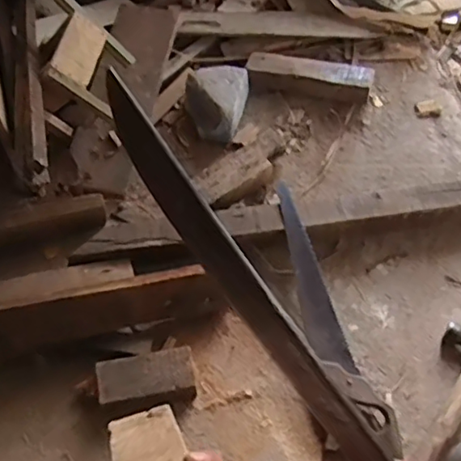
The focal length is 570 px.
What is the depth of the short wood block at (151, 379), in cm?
77.4
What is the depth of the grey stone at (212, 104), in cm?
104.7
